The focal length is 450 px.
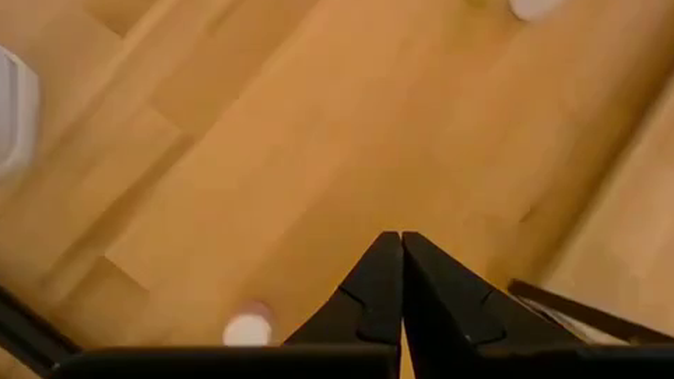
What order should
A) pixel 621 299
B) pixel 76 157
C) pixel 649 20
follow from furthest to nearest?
pixel 649 20
pixel 76 157
pixel 621 299

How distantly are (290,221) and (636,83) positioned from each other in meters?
0.320

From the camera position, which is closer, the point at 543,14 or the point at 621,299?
the point at 621,299

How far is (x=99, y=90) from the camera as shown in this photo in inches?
13.72

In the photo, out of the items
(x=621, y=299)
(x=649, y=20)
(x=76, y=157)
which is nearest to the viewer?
(x=621, y=299)

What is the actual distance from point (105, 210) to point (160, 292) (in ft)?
0.244

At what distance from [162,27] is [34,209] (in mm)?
167

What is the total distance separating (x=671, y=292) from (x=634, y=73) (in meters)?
0.186

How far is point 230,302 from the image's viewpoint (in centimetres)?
35.0

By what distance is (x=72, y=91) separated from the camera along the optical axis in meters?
0.347

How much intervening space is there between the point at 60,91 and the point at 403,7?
0.904 ft

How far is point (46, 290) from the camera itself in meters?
0.342

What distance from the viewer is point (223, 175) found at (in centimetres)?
35.3

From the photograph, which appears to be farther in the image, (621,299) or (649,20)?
(649,20)

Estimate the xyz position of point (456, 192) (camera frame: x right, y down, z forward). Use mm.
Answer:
(97, 2, 364)

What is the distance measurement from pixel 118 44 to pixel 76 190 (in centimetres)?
11.6

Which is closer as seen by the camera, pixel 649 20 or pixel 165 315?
pixel 165 315

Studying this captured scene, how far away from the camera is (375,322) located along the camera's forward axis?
0.065 meters

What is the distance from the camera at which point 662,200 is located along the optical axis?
327 mm

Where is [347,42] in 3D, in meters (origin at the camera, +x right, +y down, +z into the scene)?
(0.009, -0.119, 0.363)

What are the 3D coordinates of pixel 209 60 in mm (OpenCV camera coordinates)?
(-100, -101, 355)

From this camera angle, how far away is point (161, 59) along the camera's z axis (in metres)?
0.353

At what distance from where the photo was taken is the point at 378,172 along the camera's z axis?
0.360 m
